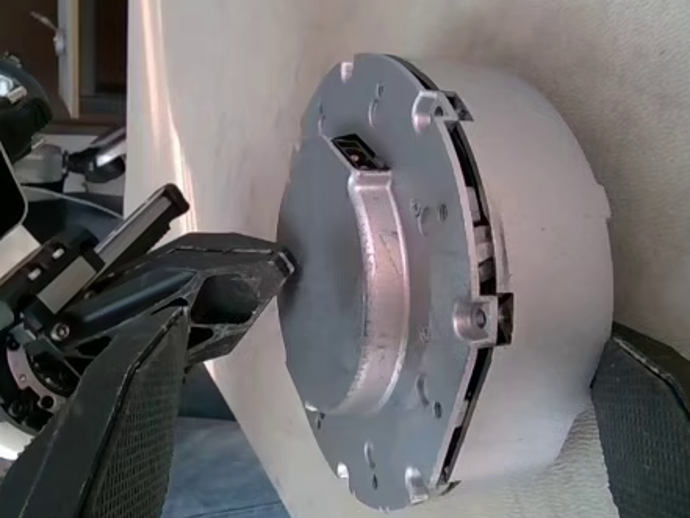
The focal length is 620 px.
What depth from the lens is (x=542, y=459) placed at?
10.2cm

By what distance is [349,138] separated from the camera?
11.5cm

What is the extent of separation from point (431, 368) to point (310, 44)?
0.151 metres

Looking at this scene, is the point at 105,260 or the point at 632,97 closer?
the point at 632,97

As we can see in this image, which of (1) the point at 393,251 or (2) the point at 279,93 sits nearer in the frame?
(1) the point at 393,251

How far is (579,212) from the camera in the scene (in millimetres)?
89

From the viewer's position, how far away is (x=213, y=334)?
5.87 inches

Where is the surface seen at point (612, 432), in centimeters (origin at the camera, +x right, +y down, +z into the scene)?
(3.7, 2.4, 8.8)

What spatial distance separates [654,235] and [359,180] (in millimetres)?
47

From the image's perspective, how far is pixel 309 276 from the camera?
132 millimetres

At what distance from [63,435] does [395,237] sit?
57mm

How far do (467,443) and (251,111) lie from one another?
0.651 ft

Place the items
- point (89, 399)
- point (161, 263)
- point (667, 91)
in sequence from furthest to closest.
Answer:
point (161, 263) > point (667, 91) > point (89, 399)

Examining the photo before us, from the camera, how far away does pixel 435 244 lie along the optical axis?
0.300 feet

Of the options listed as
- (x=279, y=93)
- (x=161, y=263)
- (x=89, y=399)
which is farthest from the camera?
(x=279, y=93)

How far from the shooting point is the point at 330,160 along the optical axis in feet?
0.379

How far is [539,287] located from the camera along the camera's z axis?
87 millimetres

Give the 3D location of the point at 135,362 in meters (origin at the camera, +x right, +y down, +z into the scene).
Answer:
(-0.028, 0.014, 0.079)

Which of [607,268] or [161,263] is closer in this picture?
[607,268]

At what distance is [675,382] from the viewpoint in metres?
0.080

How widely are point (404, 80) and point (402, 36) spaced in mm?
71

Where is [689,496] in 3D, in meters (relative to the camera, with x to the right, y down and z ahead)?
(0.040, 0.028, 0.075)

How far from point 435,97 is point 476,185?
1.6cm
